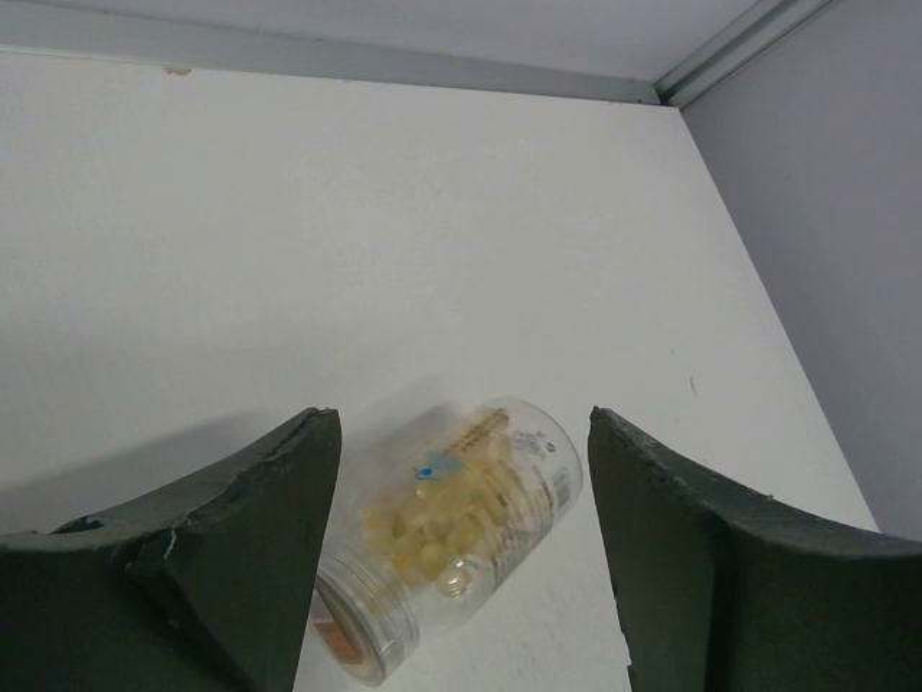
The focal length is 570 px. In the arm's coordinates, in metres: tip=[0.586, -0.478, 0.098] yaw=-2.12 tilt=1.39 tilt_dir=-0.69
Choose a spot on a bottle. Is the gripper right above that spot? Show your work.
Bottle: at (437, 539)
Going straight down, the gripper lands at: (351, 471)
Error right in the picture ~ 0.011 m
Error up in the picture ~ -0.026 m
Picture right, in the arm's axes = (cos(yaw), sin(yaw)) = (cos(-2.12), sin(-2.12)) = (-0.522, -0.853)
Picture up, in the arm's axes = (-sin(yaw), cos(yaw)) = (0.853, -0.522)
Move = error right * picture right + error up * picture up = 0.011 * (-0.522, -0.853) + (-0.026) * (0.853, -0.522) = (-0.028, 0.004) m
Goal = tip + move = (0.586, -0.478) + (-0.028, 0.004) = (0.558, -0.474) m
Length of the move = sqrt((-0.028)**2 + 0.004**2) = 0.028 m
Lined up (within 0.02 m)? 0.028 >= 0.02, so no
